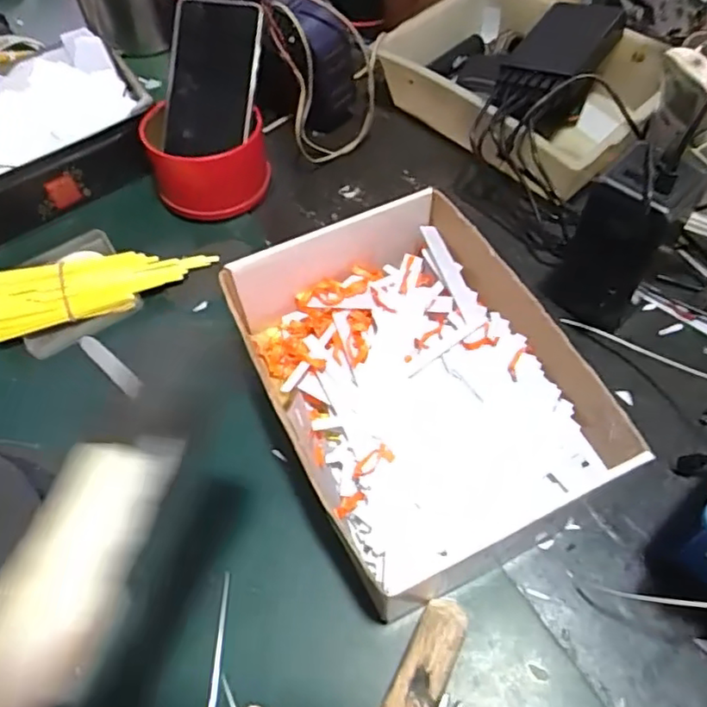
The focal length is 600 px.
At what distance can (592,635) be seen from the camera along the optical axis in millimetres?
359

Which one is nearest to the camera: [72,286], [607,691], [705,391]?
[607,691]

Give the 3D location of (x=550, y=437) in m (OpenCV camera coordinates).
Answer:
(0.124, 0.053, 0.379)

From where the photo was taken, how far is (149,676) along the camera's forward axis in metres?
0.352

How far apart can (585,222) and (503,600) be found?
0.250m

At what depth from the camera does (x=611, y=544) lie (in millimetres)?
385

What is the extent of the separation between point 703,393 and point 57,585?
415 mm

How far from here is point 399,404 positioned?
0.403 metres

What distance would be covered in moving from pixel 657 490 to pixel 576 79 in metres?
0.325

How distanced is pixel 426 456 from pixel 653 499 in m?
0.155

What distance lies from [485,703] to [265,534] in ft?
0.539

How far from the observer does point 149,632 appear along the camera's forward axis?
14.44 inches

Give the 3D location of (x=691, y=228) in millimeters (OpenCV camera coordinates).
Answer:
(267, -99, 477)

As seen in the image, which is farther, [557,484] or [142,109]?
[142,109]

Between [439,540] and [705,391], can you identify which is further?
[705,391]

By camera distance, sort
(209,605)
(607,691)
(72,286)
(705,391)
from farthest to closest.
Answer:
(72,286), (705,391), (209,605), (607,691)

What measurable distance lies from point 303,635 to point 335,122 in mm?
465

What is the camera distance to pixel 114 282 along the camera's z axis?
19.48 inches

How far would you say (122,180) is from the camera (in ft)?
1.833

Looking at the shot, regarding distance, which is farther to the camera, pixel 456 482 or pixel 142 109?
pixel 142 109

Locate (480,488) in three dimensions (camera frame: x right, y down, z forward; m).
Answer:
(0.078, 0.083, 0.370)

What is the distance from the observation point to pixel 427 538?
0.362 m

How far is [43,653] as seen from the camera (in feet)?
0.633
